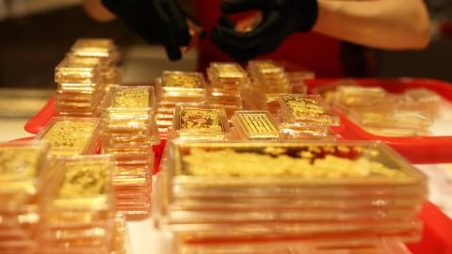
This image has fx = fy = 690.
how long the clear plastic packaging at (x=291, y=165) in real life 17.1 cm
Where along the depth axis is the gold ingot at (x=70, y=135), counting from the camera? 54.8 cm
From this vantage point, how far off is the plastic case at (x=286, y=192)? 44.1 cm
